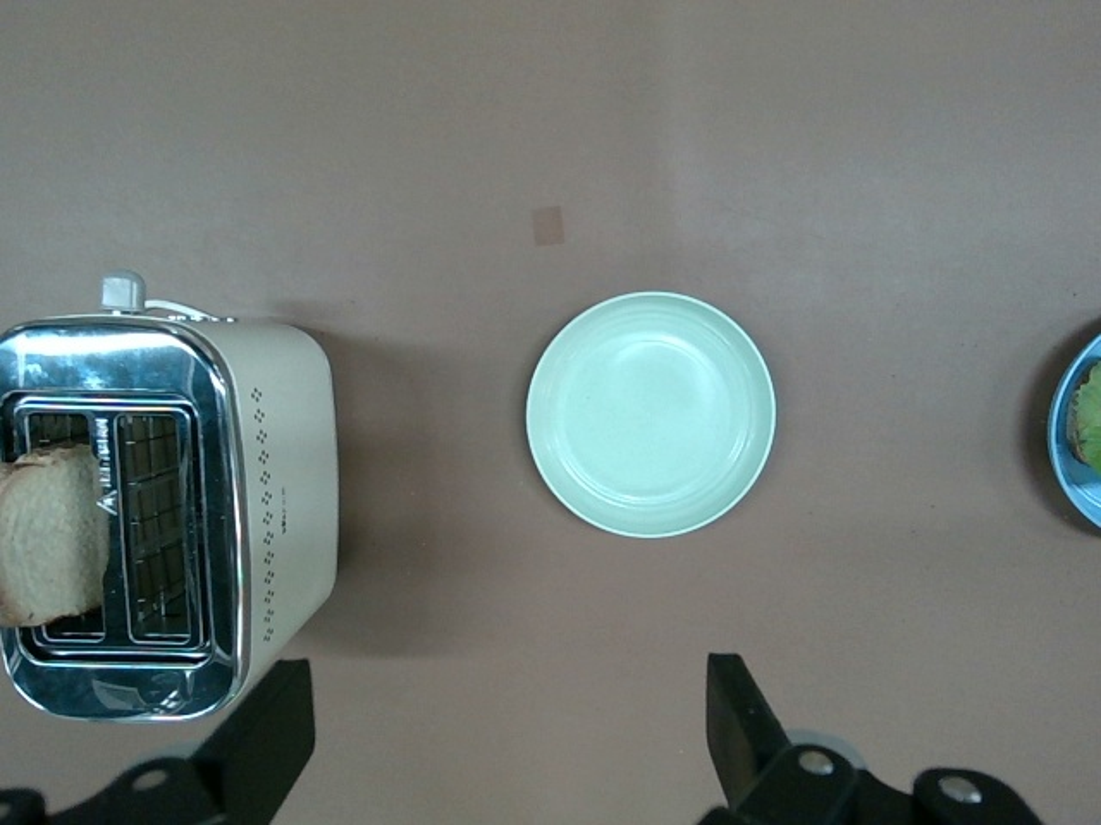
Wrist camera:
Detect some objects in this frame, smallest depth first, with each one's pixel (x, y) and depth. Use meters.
white bread slice: [54, 533]; 0.378 m
silver and white toaster: [212, 440]; 0.382 m
mint green plate: [651, 415]; 0.549 m

